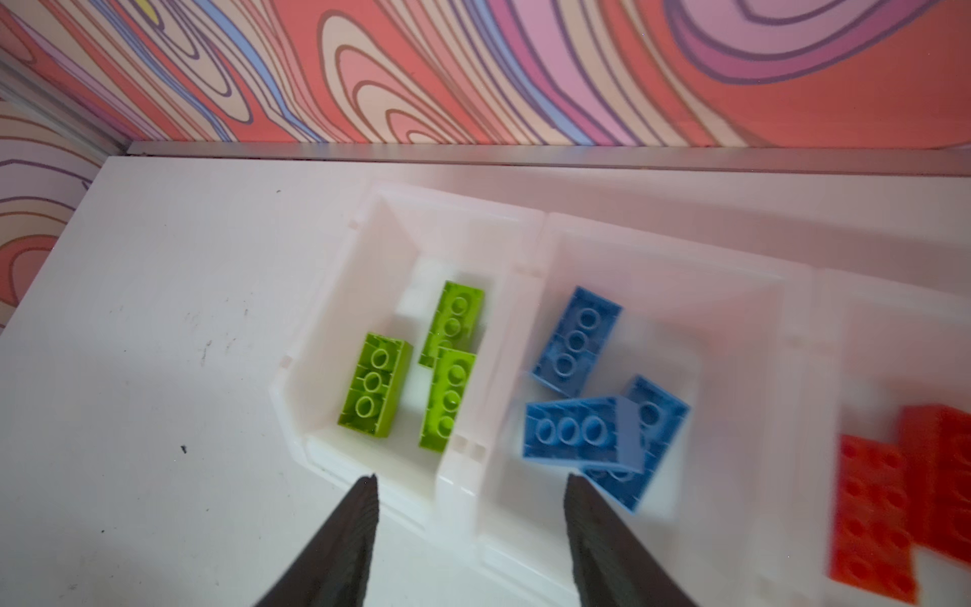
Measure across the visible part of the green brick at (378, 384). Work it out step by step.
Actual size ≈ 3.7 cm
Edge pixels: (353, 377), (400, 392)
Size in the image = √((400 - 353)² + (392 - 377)²) = 49 px
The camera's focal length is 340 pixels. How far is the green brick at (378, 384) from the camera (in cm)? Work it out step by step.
Distance from the camera = focal length × actual size / size in the image = 340 × 3.7 / 49 = 25.7 cm
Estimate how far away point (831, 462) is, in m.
0.127
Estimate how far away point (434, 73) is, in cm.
29.2
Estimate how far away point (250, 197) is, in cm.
37.3
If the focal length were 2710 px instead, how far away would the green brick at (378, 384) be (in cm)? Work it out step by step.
Distance from the camera = focal length × actual size / size in the image = 2710 × 3.7 / 49 = 204.6 cm
